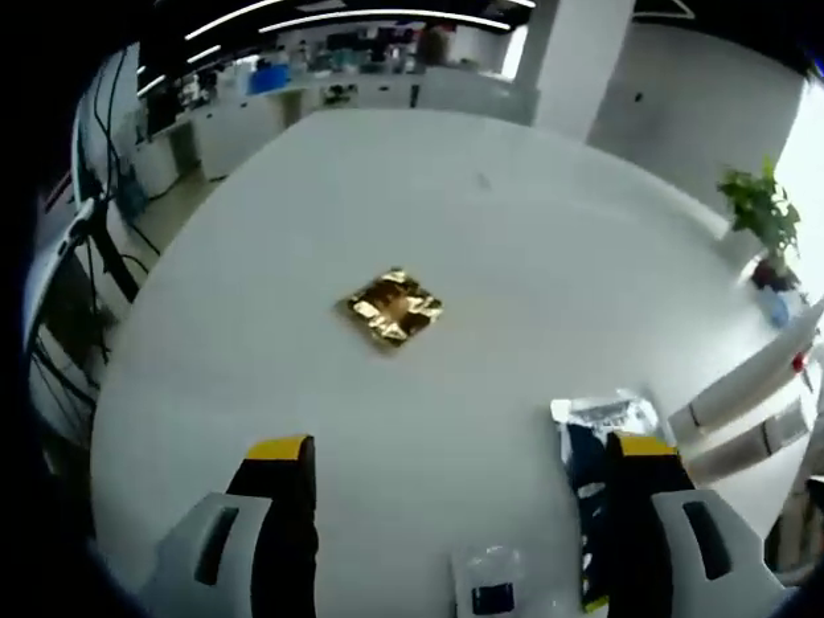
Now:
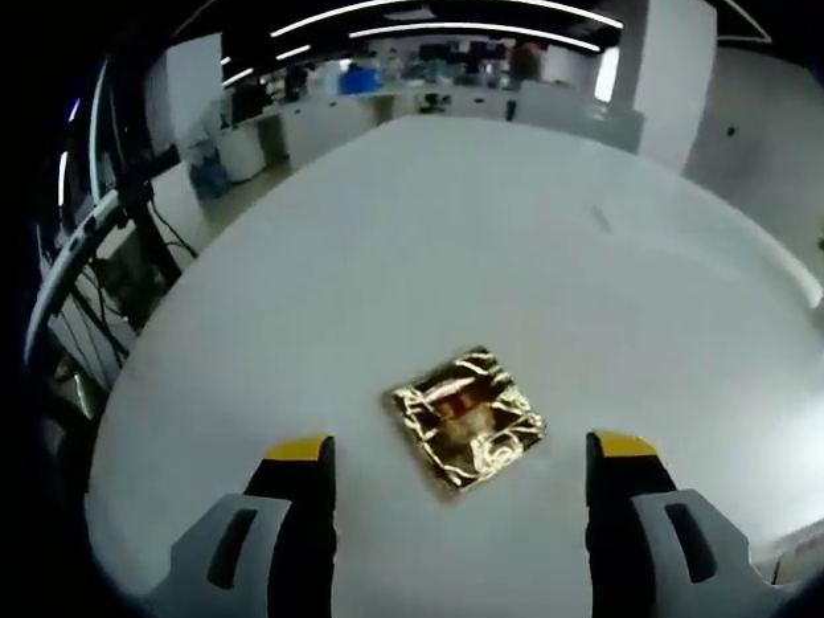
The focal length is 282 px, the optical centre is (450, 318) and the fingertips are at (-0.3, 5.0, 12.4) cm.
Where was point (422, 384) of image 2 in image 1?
[362, 294]
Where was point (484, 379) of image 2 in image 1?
[401, 284]
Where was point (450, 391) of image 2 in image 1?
[381, 292]
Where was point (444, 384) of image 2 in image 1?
[376, 290]
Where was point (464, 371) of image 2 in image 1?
[388, 281]
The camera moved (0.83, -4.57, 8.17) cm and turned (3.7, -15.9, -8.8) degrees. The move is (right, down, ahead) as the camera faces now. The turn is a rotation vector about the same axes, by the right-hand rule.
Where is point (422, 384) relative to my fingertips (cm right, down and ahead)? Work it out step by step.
Match in image 1: (362, 294)
Lens distortion: small
With the camera's turn undone = (362, 294) rotated by (-3.7, 15.9, 8.8) degrees = (446, 306)
Parallax in y = 306 - 384 = -78 px
Pixels from centre = 306 - 318 = -12 px
Depth = (focal length * move down - pixels from centre * move ahead) / parallax = (282 * (-4.57) - (-12) * 8.17) / (-78) = (-1288.74 - (-98.04)) / (-78) = -1190.7 / (-78) = 15.3 cm
Right of the camera = (x - centre x) * depth / focal length = (422 - 450) * 15.3 / 282 = -1.5 cm
Down from the camera = (y - centre y) * depth / focal length = (384 - 318) * 15.3 / 282 = 3.6 cm
Offset = (right, down, depth) - fingertips = (-1.5, 3.6, 15.3) - (-0.3, 5.0, 12.4) = (-1.2, -1.4, 2.9) cm
Would closing now pinch that exact spot? no
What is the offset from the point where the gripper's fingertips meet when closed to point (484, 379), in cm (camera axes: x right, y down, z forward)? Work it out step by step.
Match in image 1: (401, 284)
Lens distortion: small
With the camera's turn undone = (401, 284) rotated by (-3.7, 15.9, 8.8) degrees = (484, 302)
Parallax in y = 302 - 379 = -77 px
Pixels from centre = 302 - 318 = -16 px
Depth = (focal length * move down - pixels from centre * move ahead) / parallax = (282 * (-4.57) - (-16) * 8.17) / (-77) = (-1288.74 - (-130.72)) / (-77) = -1158.02 / (-77) = 15.0 cm
Right of the camera = (x - centre x) * depth / focal length = (484 - 450) * 15.0 / 282 = 1.8 cm
Down from the camera = (y - centre y) * depth / focal length = (379 - 318) * 15.0 / 282 = 3.2 cm
Offset = (right, down, depth) - fingertips = (1.8, 3.2, 15.0) - (-0.3, 5.0, 12.4) = (2.1, -1.8, 2.6) cm
Would closing now pinch that exact spot? no
